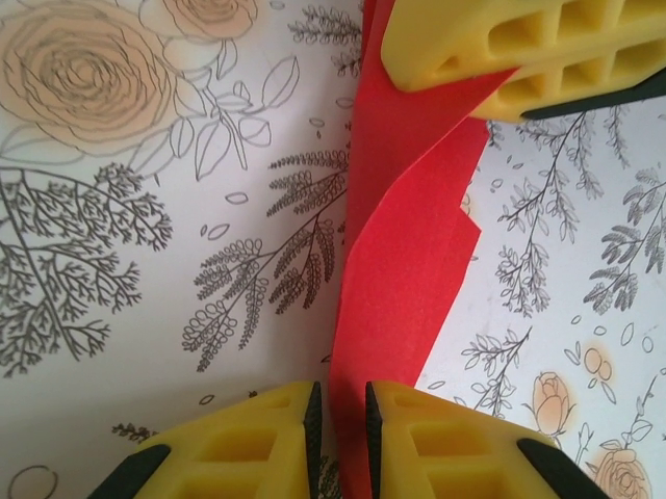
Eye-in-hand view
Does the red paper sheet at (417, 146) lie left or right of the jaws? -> right
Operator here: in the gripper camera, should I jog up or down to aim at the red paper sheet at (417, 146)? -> up
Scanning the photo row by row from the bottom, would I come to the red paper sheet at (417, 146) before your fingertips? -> no
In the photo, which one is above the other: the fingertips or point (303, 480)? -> the fingertips
